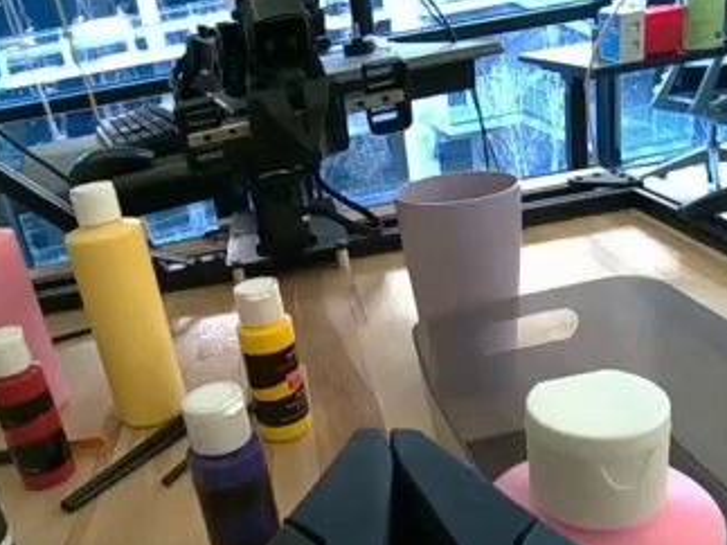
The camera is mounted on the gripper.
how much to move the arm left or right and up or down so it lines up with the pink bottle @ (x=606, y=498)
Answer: right: 4.1 cm, down: 2.1 cm
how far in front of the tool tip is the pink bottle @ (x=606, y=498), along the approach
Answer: 1.9 cm
